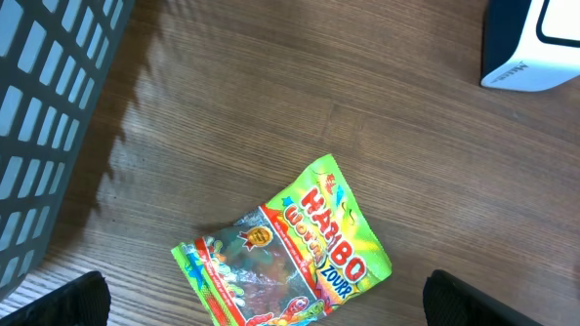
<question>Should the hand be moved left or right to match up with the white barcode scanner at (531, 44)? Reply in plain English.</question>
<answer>Measured against the claw, the white barcode scanner at (531, 44) lies right.</answer>
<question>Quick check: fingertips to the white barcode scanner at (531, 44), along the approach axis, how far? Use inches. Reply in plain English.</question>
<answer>Measured along the approach axis, the fingertips are short of the white barcode scanner at (531, 44) by 10 inches.</answer>
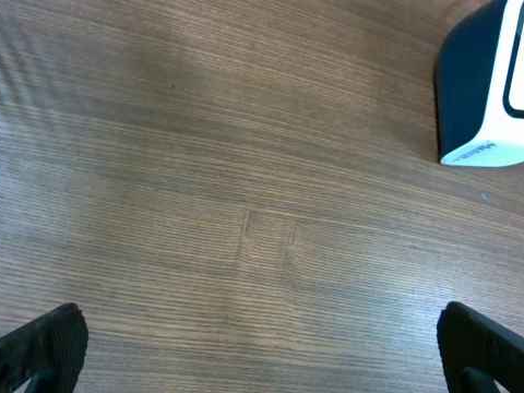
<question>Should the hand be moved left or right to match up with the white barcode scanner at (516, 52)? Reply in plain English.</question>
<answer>Measured against the claw, the white barcode scanner at (516, 52) lies right.</answer>
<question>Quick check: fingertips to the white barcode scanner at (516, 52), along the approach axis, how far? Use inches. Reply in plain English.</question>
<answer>Measured along the approach axis, the fingertips are short of the white barcode scanner at (516, 52) by 8 inches.</answer>
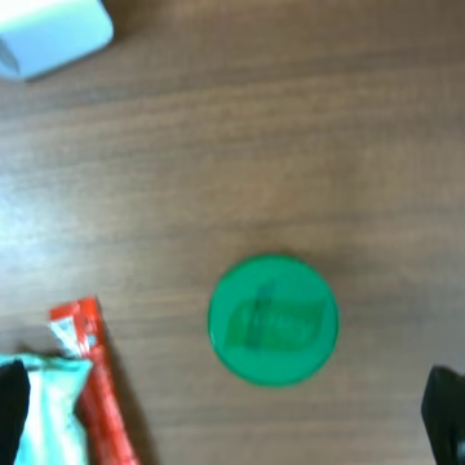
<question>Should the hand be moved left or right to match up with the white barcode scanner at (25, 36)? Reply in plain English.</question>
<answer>Measured against the claw, the white barcode scanner at (25, 36) lies left.</answer>
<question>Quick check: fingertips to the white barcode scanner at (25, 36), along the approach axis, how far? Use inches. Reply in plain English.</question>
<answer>Measured along the approach axis, the fingertips are short of the white barcode scanner at (25, 36) by 8 inches.</answer>
